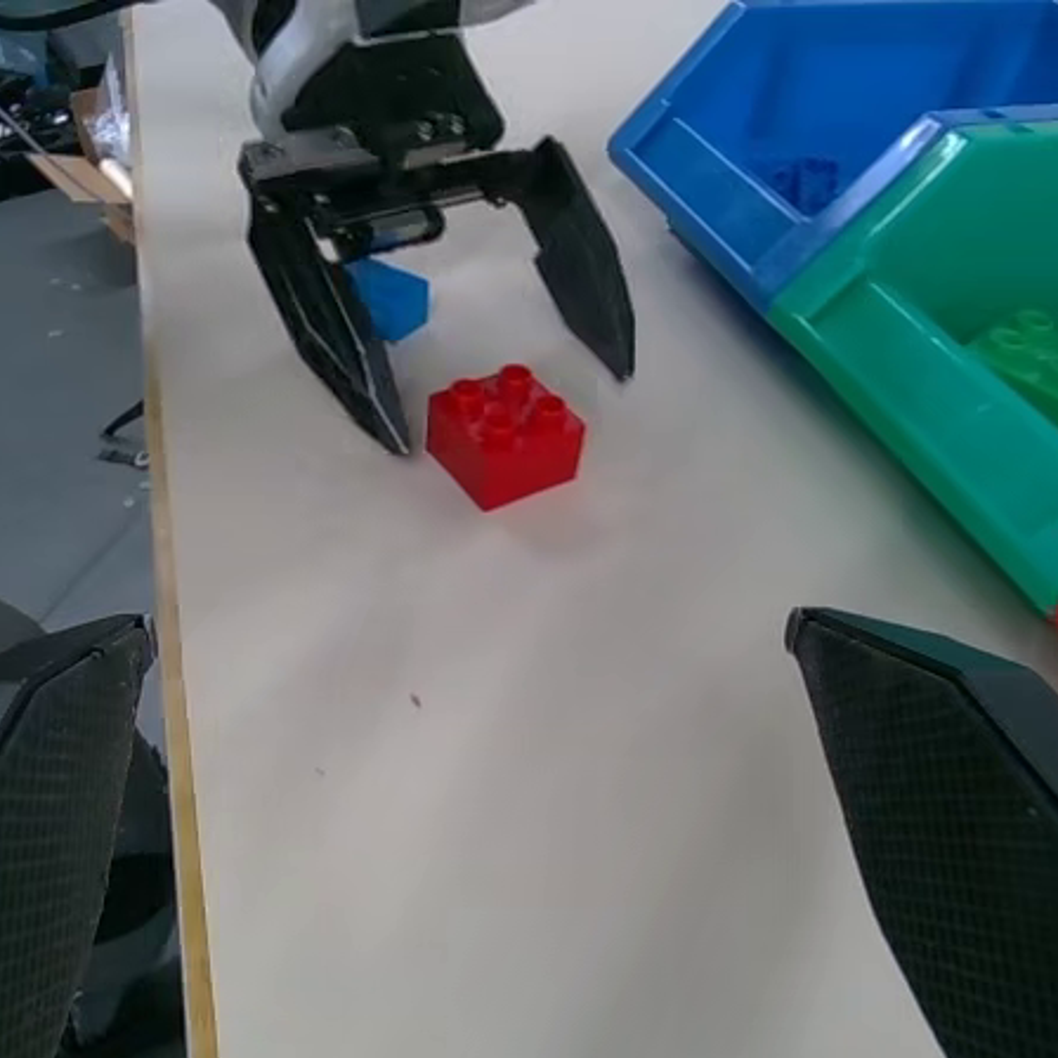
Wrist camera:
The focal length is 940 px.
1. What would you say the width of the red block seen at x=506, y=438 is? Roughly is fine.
4 cm
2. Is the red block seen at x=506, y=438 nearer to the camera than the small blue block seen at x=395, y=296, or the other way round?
the red block
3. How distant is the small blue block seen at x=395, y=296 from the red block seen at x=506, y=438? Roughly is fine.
8 cm
